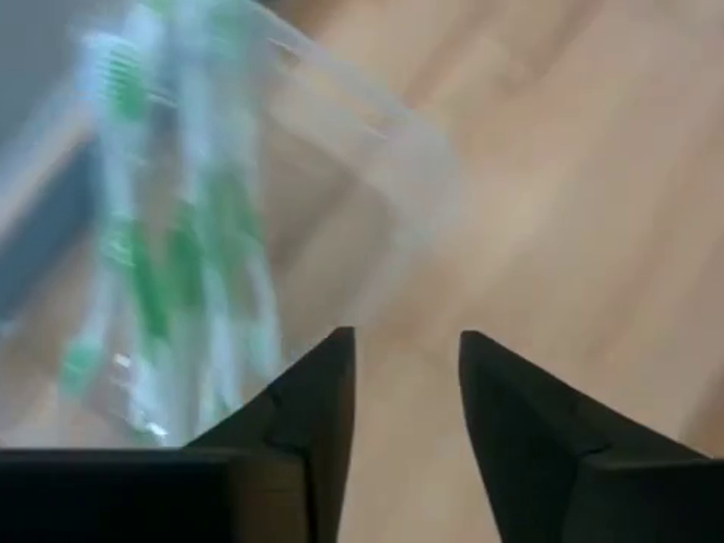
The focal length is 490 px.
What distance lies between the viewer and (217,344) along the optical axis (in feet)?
0.724

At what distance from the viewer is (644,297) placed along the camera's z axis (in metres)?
0.266

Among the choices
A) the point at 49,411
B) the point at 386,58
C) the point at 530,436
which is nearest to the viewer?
the point at 530,436

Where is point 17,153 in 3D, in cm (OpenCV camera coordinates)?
(-17.5, -6.0, 24.8)

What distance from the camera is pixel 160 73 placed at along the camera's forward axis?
172 millimetres

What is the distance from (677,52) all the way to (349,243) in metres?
0.219

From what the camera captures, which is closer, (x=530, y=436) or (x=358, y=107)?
(x=530, y=436)

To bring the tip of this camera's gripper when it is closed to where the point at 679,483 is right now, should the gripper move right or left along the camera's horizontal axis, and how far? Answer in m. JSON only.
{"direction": "right", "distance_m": 0.017}

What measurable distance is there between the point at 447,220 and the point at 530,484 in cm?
19.9

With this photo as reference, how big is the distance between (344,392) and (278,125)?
203mm

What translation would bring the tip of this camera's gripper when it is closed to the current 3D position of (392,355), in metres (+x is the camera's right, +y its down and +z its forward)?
(0.005, 0.024, 0.145)

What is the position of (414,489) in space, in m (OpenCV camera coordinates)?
(0.027, 0.113, 0.251)

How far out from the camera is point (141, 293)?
193mm

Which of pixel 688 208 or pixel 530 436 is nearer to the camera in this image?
pixel 530 436

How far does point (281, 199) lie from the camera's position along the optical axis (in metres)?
0.255

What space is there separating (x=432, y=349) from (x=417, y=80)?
14.5cm

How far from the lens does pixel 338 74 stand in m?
0.262

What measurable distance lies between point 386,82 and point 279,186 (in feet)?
0.265

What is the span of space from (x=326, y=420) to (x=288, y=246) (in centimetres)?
19.0

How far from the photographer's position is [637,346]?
0.264 m

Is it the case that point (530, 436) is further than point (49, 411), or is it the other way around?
point (49, 411)

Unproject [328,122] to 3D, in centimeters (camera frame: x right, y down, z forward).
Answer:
(-1.8, -7.9, 26.0)

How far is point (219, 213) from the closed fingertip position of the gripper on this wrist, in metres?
0.123

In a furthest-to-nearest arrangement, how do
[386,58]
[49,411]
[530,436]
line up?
1. [386,58]
2. [49,411]
3. [530,436]

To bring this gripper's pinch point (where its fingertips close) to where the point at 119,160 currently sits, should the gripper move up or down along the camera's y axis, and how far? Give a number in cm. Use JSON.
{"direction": "up", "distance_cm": 6.0}

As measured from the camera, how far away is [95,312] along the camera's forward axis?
23.2 cm

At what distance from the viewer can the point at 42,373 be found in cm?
23.5
